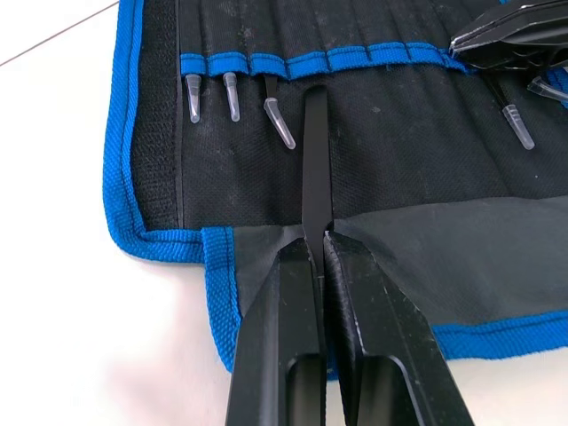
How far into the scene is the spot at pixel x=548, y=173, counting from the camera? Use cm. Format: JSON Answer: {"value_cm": 15.4}
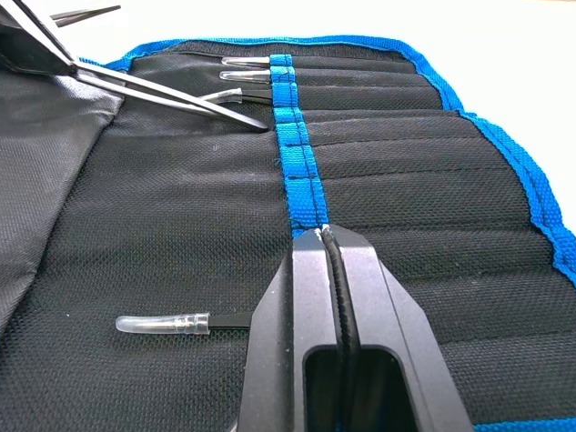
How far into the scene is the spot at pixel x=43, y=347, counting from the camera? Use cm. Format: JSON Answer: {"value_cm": 9.6}
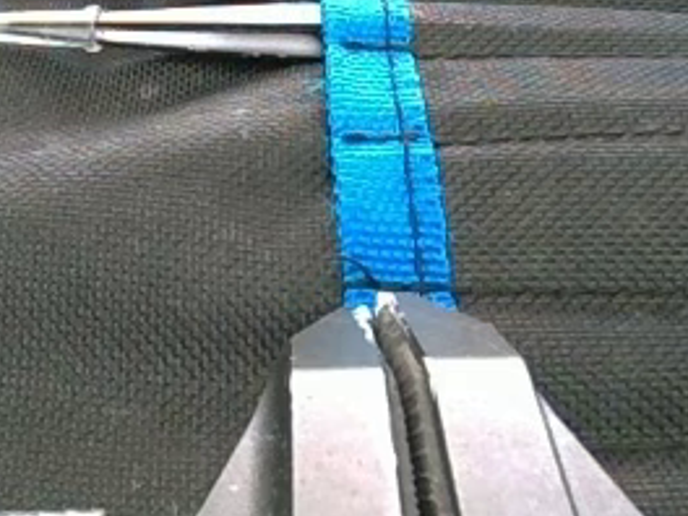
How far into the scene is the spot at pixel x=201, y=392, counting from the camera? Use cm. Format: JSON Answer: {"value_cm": 11.5}
